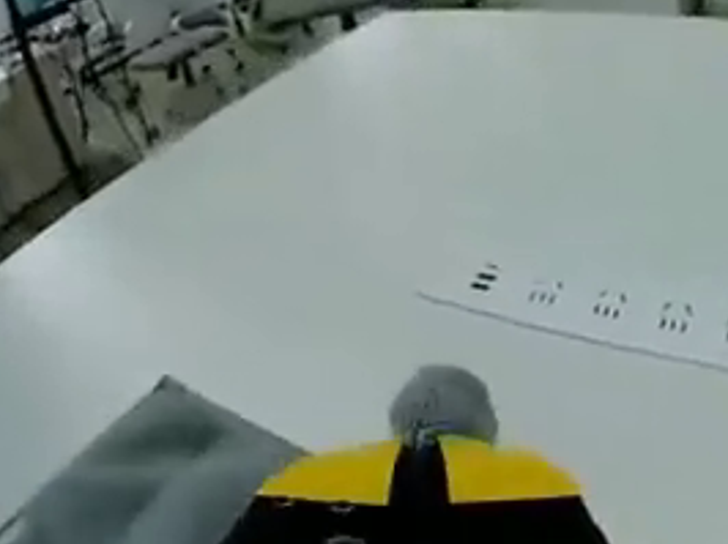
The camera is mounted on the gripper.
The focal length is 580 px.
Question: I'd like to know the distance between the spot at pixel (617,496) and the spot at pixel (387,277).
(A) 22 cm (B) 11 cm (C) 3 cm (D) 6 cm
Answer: A

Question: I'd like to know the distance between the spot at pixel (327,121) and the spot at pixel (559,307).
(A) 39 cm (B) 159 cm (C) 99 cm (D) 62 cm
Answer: A

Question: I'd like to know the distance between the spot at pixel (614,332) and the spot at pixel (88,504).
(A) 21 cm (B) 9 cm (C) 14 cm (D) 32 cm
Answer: D

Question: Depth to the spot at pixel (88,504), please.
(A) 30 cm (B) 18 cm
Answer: A

